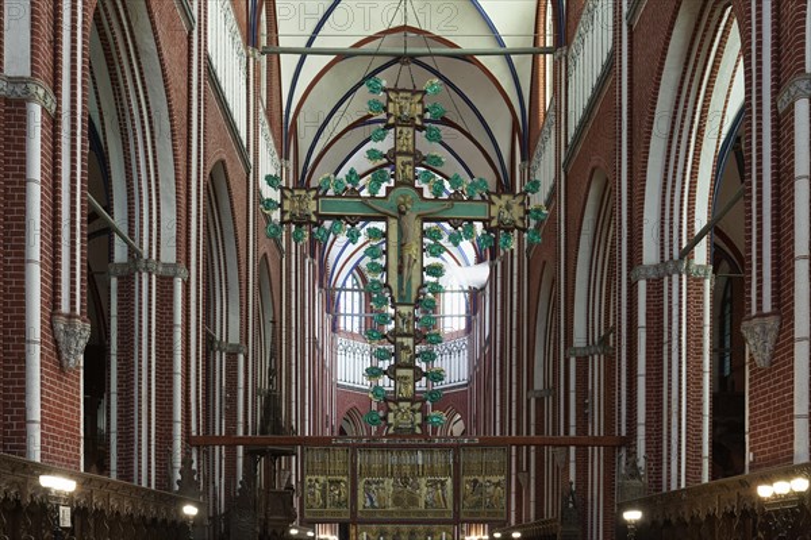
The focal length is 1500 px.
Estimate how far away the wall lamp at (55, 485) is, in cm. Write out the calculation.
Endpoints: (38, 480), (76, 486)
Actual span ~ 36.1 cm
Span in pixels = sqrt((76 - 38)**2 + (486 - 480)**2) = 38 px
Depth = focal length * actual span / span in pixels = 1500 * 36.1 / 38 = 1425.0 cm
